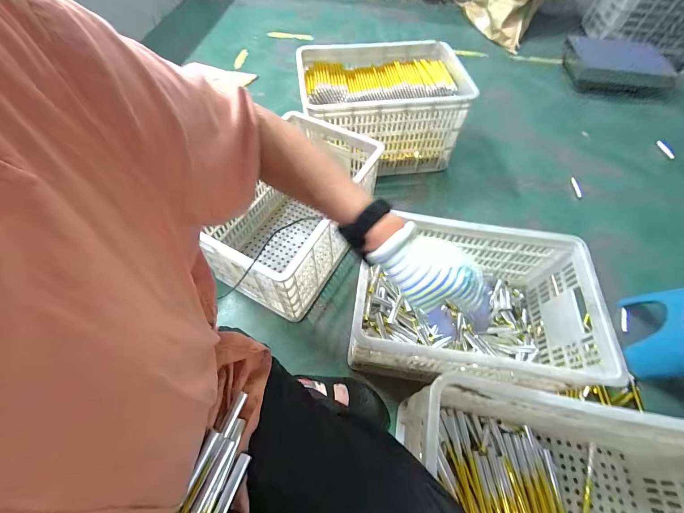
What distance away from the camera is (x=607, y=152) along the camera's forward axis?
1.307m

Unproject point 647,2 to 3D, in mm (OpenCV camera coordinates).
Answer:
(1498, -1245, 1452)

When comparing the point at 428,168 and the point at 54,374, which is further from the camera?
the point at 428,168

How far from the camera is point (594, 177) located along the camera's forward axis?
106.7cm

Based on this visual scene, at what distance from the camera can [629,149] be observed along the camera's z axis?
1.276 metres

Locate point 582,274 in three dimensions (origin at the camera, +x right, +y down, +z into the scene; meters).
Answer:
(0.503, 0.038, 0.620)

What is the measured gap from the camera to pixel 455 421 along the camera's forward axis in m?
0.641

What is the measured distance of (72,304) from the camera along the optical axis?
15.3cm

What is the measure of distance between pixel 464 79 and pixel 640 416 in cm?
98.7

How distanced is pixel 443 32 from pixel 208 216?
2.214 meters

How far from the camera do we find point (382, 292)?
0.754m

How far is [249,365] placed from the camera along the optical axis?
381 millimetres

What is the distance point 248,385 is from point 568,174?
4.175 ft

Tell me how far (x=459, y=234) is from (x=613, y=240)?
74.5 centimetres

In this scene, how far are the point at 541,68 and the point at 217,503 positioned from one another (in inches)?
83.55

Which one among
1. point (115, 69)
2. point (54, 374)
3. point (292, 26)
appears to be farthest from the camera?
point (292, 26)

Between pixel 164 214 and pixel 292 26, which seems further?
pixel 292 26

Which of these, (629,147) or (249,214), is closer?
(249,214)

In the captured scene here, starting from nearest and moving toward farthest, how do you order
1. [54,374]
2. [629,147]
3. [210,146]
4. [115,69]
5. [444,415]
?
[54,374], [115,69], [210,146], [444,415], [629,147]

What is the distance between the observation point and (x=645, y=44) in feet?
5.135

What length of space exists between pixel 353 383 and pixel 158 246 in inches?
22.48

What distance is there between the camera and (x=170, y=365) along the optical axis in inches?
8.38

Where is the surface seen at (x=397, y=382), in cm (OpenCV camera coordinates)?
(13.9, 31.8, 74.5)
